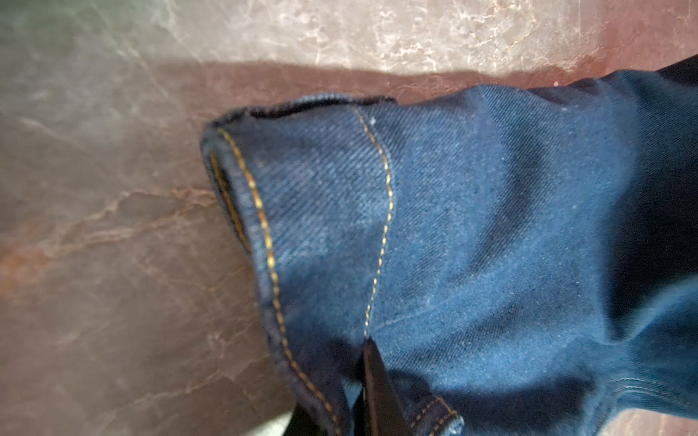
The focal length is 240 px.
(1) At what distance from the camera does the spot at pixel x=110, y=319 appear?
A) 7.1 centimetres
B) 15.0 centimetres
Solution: A
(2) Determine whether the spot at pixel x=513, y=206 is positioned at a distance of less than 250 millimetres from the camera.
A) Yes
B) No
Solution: A
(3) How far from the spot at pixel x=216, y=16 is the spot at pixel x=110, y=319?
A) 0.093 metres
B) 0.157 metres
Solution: A
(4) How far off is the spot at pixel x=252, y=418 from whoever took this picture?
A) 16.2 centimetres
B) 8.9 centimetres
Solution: B
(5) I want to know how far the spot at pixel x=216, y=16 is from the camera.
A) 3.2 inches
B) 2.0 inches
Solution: A
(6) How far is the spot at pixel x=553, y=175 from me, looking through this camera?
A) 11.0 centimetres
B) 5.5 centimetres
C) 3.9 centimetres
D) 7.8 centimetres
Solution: A
